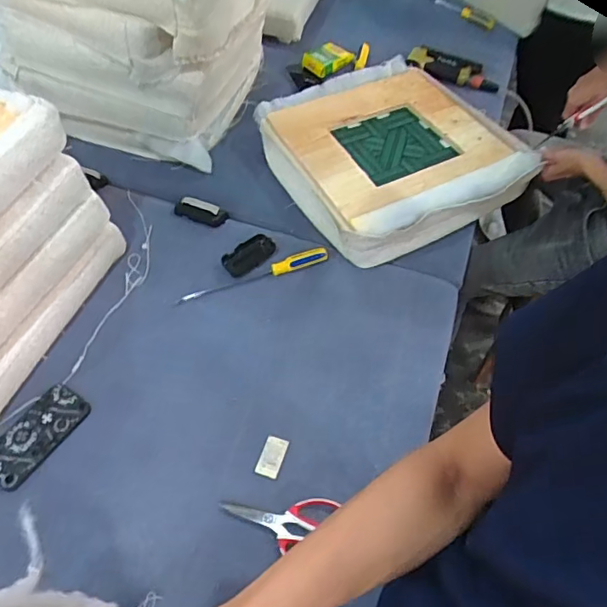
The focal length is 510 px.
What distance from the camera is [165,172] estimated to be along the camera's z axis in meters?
1.18

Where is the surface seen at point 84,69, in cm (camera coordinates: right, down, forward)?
(-45.4, -48.6, 105.7)

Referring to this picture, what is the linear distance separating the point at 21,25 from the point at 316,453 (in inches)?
40.49

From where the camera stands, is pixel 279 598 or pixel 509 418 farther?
pixel 279 598

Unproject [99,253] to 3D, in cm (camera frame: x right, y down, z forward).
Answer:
(-38.5, -9.4, 96.3)

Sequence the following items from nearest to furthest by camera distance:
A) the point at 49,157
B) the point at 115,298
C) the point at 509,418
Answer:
the point at 509,418
the point at 49,157
the point at 115,298

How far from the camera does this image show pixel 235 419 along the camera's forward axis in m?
0.83

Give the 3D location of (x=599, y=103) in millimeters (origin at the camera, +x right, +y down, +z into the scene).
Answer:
(604, -408, 1039)

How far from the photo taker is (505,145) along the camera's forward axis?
3.670 ft

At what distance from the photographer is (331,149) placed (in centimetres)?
109.2

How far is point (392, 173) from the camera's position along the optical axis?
1097 mm

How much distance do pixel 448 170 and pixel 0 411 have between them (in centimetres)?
94.4

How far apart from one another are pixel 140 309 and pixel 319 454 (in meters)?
0.43

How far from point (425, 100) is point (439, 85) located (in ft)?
0.43

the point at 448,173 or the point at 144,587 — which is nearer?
the point at 144,587

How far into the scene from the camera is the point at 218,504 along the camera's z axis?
75.9 cm

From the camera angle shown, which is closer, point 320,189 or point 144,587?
point 144,587

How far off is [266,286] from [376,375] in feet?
0.89

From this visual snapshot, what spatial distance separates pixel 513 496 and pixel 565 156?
956 mm

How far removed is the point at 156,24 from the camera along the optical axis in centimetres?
91.8

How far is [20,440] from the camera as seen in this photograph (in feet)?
2.63

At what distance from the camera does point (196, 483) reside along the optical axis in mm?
776

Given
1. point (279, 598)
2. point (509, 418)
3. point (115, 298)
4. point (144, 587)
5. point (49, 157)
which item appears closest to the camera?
point (509, 418)
